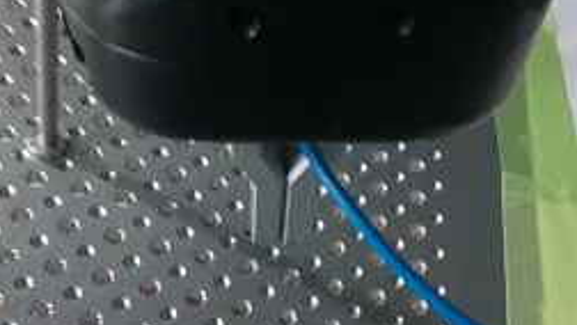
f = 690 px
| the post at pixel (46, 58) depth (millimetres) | 265 |
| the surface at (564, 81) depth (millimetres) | 433 |
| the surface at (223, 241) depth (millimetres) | 310 |
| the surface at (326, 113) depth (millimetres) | 89 |
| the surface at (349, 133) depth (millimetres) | 92 |
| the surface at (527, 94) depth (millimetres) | 418 |
